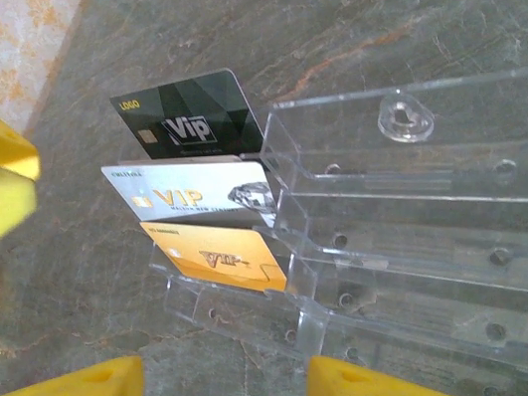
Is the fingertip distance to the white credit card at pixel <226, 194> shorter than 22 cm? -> Yes.
